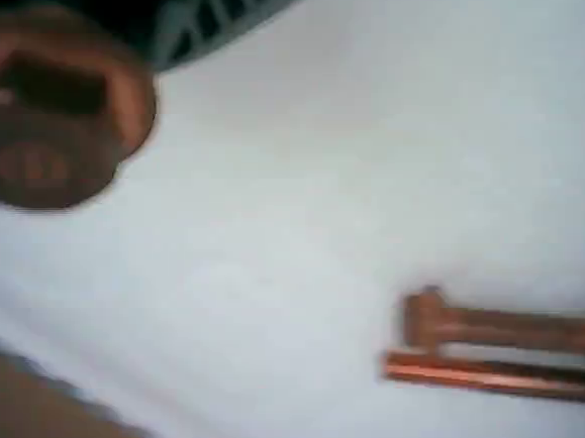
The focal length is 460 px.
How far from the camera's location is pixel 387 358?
157 mm

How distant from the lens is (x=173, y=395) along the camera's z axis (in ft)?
0.567

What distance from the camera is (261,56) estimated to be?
125mm

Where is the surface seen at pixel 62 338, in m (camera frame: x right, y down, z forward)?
(-0.083, 0.043, 0.166)

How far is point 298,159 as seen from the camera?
13.7 cm

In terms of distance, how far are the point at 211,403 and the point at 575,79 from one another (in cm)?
16.0

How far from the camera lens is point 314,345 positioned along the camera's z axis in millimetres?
164

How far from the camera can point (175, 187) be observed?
0.141m

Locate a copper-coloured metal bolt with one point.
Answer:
[53, 109]

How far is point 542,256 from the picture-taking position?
147 mm

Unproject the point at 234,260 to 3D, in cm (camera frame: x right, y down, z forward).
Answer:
(-1.9, 1.4, 15.1)

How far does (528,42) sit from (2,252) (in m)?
0.173

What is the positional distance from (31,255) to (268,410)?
0.101m

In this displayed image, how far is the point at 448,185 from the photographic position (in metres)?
0.140
